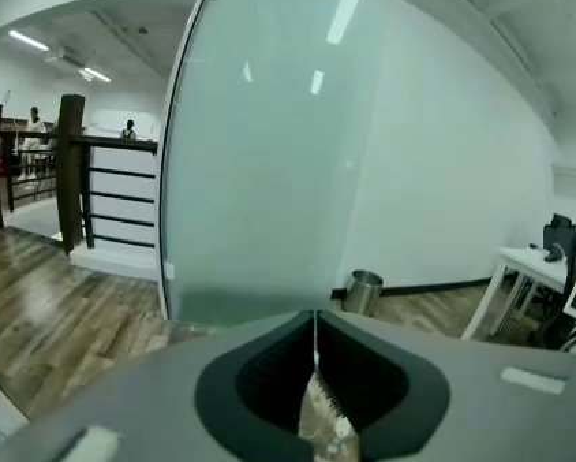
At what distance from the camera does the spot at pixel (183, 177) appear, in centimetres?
Around 86.8 centimetres.
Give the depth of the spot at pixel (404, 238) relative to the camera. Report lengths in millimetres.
Depth: 1477 millimetres.
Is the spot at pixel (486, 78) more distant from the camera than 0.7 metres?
Yes.
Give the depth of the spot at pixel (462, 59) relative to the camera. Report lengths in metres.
Approximately 1.036 metres.
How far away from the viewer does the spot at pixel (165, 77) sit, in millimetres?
Its depth is about 1482 millimetres.
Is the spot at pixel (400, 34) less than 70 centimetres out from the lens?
No.
